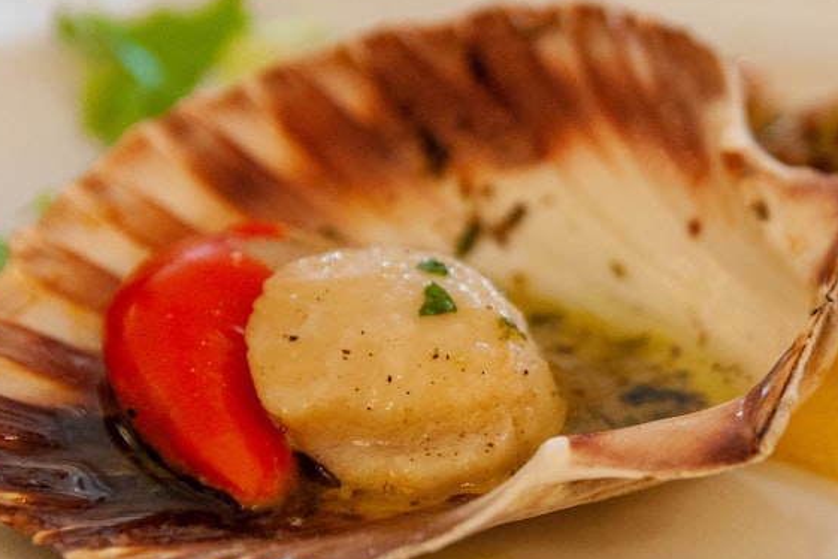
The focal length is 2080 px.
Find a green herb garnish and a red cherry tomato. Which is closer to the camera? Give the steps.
Green herb garnish: at (150, 57), depth: about 35.0 cm
Red cherry tomato: at (199, 363), depth: about 25.5 cm
Depths: 25.5 < 35.0
Closer: red cherry tomato
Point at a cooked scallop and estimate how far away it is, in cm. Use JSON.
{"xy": [401, 372], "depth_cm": 25.5}
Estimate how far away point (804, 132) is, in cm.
31.9
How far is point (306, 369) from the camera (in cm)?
25.4
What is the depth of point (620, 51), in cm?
31.4
